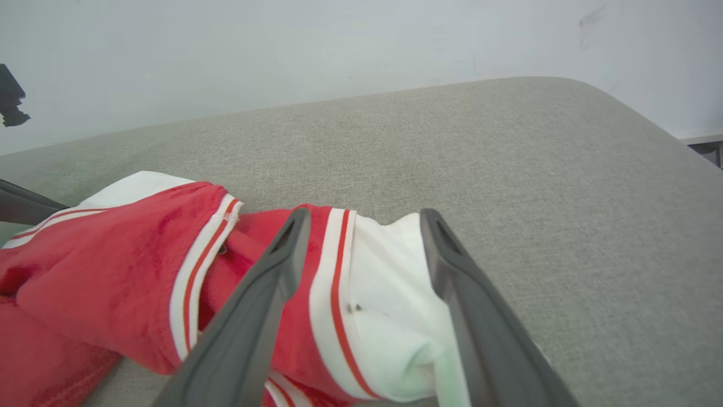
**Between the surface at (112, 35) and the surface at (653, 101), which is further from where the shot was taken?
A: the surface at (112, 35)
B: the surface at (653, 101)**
B

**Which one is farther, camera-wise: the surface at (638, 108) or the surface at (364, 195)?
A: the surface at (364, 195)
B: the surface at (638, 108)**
B

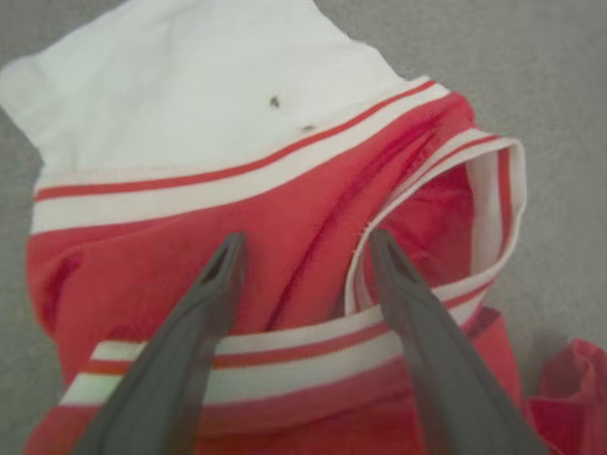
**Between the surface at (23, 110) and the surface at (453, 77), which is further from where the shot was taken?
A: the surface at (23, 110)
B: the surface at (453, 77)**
B

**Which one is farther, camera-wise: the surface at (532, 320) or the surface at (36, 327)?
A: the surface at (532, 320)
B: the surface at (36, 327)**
A

